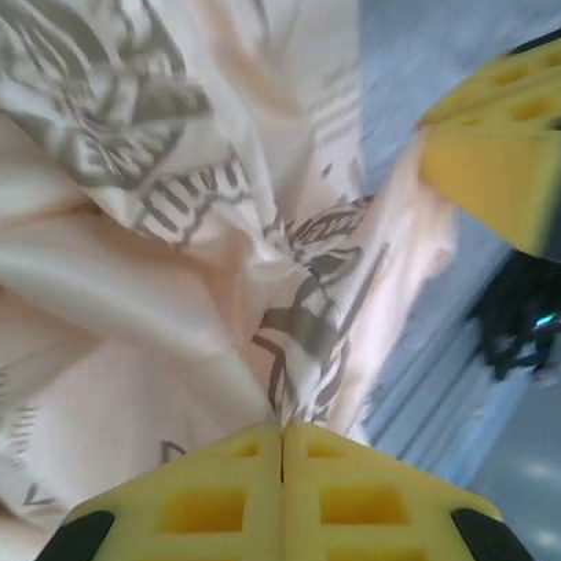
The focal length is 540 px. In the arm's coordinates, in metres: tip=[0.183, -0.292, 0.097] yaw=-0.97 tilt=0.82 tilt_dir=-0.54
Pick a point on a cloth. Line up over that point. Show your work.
Cloth: pixel (299, 334)
Going straight down, the gripper lands at: (119, 371)
Offset right in the picture ≈ 0.019 m
Offset up in the picture ≈ 0.015 m
Picture right, in the arm's axes = (cos(yaw), sin(yaw)) = (cos(-0.97), sin(-0.97)) = (0.565, -0.825)
Picture up, in the arm's axes = (-sin(yaw), cos(yaw)) = (0.825, 0.565)
Move = offset right * picture right + offset up * picture up = 0.019 * (0.565, -0.825) + 0.015 * (0.825, 0.565) = (0.023, -0.007) m
Target = tip + move = (0.183, -0.292) + (0.023, -0.007) = (0.206, -0.299) m
Length of the move = sqrt(0.023^2 + (-0.007)^2) = 0.024 m
Lined up before moving (within 0.02 m)? 0.024 >= 0.02, so no
